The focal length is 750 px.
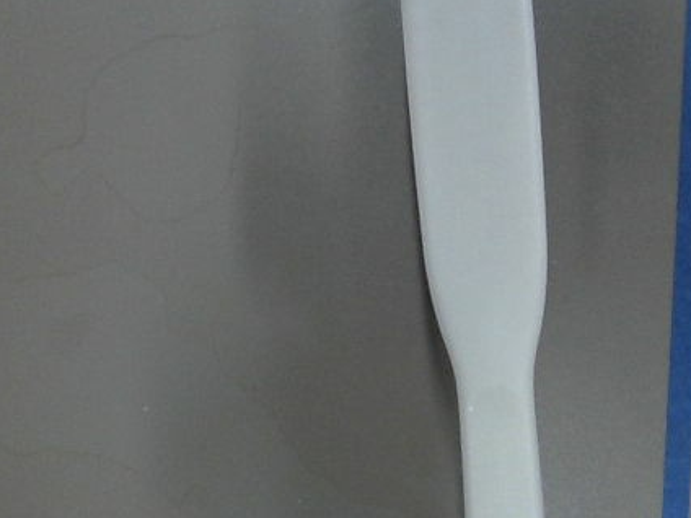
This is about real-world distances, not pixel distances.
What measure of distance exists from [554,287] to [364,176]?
0.08 metres

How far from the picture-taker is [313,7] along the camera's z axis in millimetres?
284

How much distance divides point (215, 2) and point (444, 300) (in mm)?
148

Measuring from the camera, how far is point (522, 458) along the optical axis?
21.8 centimetres

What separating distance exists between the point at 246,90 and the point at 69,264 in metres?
0.10

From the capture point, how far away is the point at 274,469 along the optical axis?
11.74 inches

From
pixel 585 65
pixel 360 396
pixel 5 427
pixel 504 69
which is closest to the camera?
pixel 504 69

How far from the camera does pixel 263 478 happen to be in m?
0.30

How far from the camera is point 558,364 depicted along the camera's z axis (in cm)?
27.8

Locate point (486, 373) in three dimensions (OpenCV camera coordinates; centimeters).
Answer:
(4.2, 3.4, 22.2)

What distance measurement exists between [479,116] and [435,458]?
136 millimetres

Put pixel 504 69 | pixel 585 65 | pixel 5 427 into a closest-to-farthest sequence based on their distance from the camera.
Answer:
pixel 504 69
pixel 585 65
pixel 5 427

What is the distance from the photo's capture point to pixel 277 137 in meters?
0.29

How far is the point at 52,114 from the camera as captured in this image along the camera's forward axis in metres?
0.30

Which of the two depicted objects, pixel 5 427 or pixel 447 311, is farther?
pixel 5 427

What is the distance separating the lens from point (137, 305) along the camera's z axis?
0.993 ft

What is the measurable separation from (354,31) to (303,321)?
0.364ft

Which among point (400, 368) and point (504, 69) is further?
point (400, 368)

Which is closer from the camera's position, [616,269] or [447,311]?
[447,311]

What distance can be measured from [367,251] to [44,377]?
139mm

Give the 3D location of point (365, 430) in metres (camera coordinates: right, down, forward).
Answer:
(0.008, 0.067, 0.291)

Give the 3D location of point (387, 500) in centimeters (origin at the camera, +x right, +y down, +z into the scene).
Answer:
(1.6, 9.4, 29.2)

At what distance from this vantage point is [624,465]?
0.28 metres
